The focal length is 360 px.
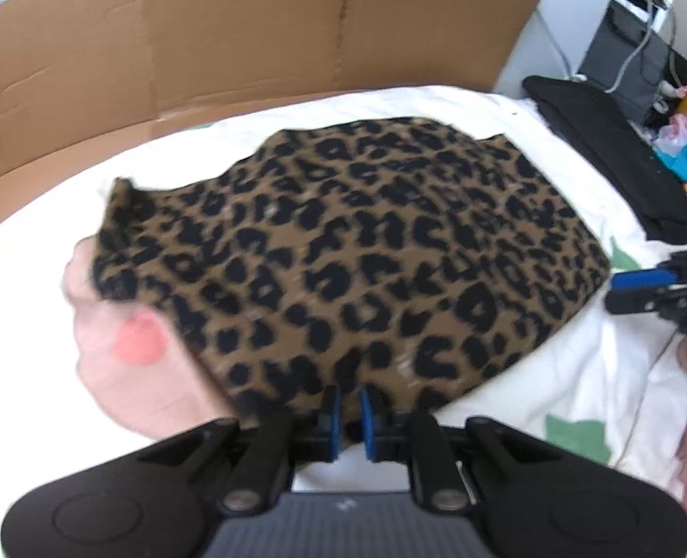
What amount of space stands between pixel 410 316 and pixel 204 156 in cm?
21.0

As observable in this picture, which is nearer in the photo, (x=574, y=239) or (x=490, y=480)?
(x=490, y=480)

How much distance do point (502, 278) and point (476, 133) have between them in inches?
7.39

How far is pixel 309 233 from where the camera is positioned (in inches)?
7.60

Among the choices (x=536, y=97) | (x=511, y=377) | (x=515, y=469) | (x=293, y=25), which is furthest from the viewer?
(x=536, y=97)

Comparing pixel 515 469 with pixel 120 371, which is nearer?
pixel 515 469

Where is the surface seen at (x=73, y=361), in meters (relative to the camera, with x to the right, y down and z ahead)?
(-0.157, 0.044, 0.158)

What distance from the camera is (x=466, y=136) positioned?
10.65 inches

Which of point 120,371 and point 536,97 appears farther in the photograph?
point 536,97

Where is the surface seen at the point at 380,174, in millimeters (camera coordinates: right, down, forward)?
(23, -67, 219)

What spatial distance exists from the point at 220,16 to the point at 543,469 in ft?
1.275

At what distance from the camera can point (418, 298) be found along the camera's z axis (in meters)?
0.184

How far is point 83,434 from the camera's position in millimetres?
137

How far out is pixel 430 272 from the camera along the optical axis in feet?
0.635

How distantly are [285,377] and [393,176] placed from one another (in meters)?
0.140

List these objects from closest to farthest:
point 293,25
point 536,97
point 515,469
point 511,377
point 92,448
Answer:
point 515,469 < point 92,448 < point 511,377 < point 293,25 < point 536,97

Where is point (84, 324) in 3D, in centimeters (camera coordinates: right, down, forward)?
(-15.6, 2.4, 17.1)

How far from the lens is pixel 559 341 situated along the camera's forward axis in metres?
0.203

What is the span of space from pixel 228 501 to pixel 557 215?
288 mm

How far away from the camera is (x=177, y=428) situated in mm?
147

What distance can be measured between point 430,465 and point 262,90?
385 mm

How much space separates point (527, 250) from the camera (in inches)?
8.90

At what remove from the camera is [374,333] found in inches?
6.72
